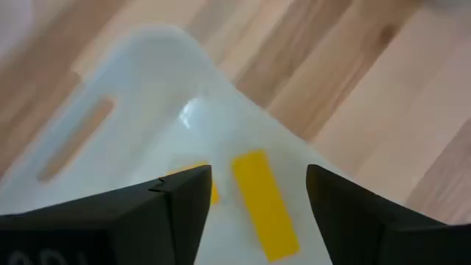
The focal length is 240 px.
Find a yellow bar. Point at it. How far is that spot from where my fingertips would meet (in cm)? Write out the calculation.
Where the fingertips would meet: at (260, 176), depth ≈ 11.0 cm
Yellow bar: at (265, 204), depth ≈ 18.0 cm
Forward = object depth - fingertip depth = 18.0 - 11.0 = 7.0 cm
Right of the fingertips ≈ 1.1 cm
Down from the fingertips ≈ 3.3 cm
Distance = √(forward² + right² + down²) = √(7.0² + 1.1² + 3.3²) = 7.8 cm
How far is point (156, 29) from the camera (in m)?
0.182
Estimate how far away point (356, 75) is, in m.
0.191
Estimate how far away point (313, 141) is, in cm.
18.8
